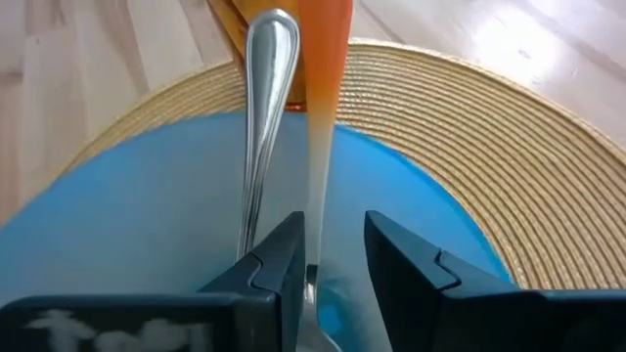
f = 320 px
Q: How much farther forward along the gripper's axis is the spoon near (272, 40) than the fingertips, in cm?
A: 3.0
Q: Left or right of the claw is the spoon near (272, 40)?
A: left
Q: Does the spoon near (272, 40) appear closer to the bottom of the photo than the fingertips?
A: no
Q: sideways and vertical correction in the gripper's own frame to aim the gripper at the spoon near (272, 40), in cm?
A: 2.5 left and 6.0 up
